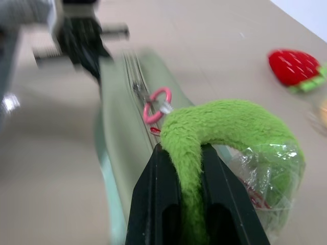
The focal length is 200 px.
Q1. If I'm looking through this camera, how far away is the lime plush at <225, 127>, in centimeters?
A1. I'd estimate 9 centimeters.

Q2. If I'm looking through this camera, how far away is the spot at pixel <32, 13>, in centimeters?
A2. I'd estimate 26 centimeters.

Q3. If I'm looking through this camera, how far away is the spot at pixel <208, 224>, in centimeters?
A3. I'd estimate 6 centimeters.

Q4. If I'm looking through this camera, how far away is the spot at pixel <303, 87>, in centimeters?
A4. I'd estimate 40 centimeters.

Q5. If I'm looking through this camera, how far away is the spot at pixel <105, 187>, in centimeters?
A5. I'd estimate 27 centimeters.

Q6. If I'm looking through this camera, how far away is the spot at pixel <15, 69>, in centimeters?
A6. I'd estimate 41 centimeters.

